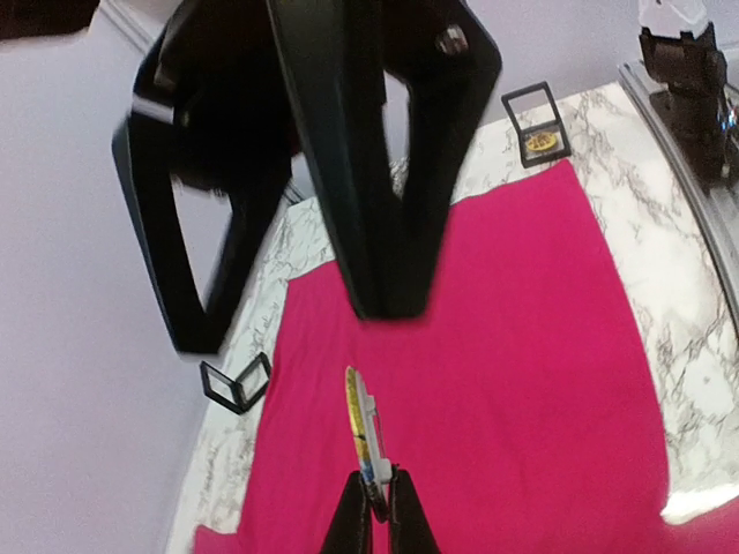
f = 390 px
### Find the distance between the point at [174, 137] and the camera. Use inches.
Approx. 4.2in.

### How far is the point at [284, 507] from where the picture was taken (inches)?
Approx. 15.2in.

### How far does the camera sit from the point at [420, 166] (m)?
Approx. 0.079m.

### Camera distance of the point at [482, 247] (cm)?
Approx. 44.2cm.

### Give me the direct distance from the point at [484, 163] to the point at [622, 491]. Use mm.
Approx. 453mm.

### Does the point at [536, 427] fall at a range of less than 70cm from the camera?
Yep.

